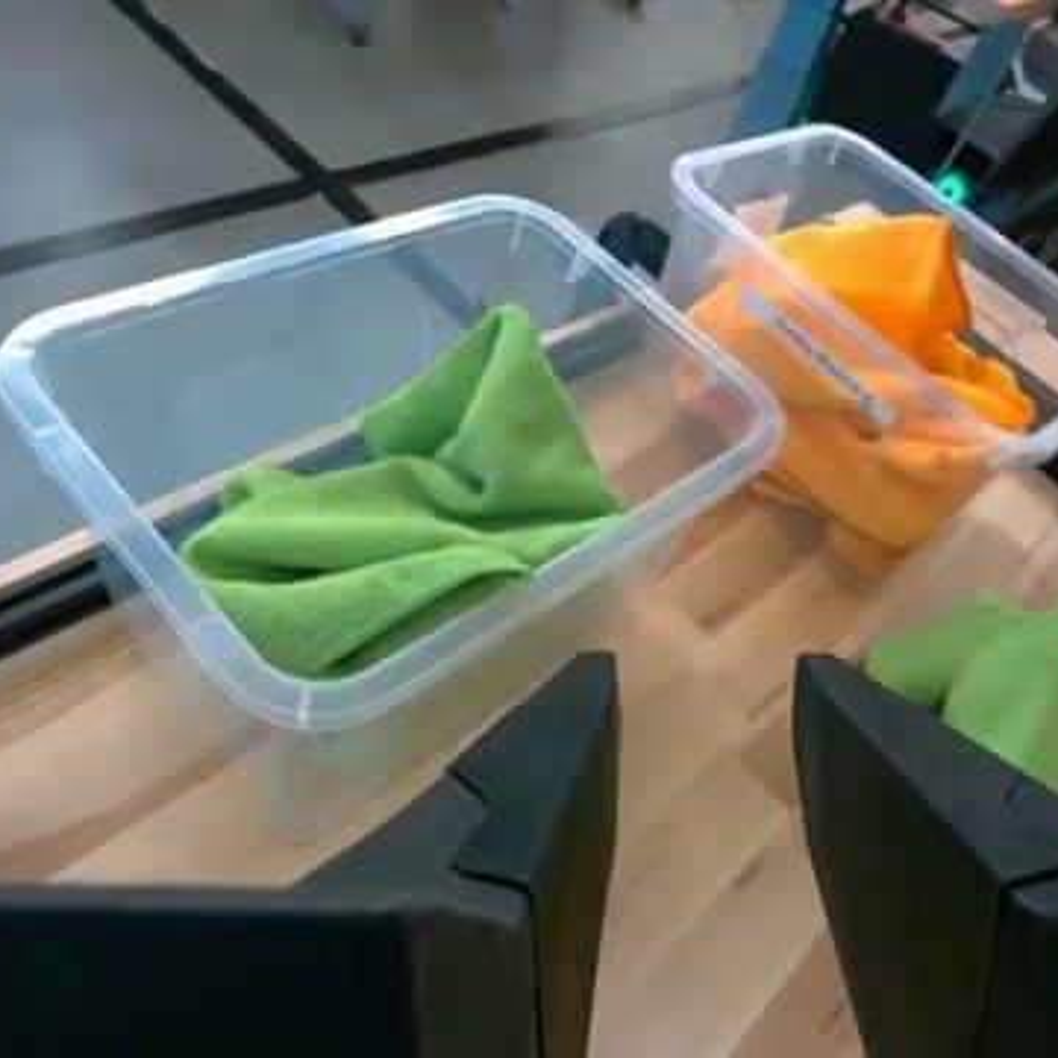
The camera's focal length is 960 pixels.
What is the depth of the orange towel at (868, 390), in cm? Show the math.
Physical size: about 18.4 cm
Edge pixels: (794, 231), (933, 529)
Apparent size = sqrt((933 - 794)^2 + (529 - 231)^2) = 329 px
Depth = focal length * physical size / apparent size = 960 * 18.4 / 329 = 53.7 cm
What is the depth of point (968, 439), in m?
0.464
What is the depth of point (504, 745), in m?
0.079
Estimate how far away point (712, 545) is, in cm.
55.7
